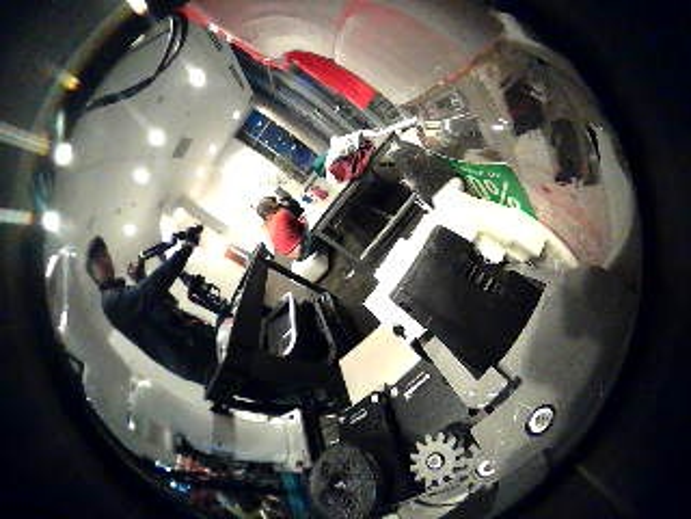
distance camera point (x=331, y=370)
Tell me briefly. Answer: About 55.3 cm from the camera.
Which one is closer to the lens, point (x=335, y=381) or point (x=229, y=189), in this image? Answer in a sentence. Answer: Point (x=335, y=381) is nearer the lens.
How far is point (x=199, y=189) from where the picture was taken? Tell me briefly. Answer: About 445.5 cm.
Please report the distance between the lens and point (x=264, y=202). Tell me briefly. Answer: Close to 177.1 cm.
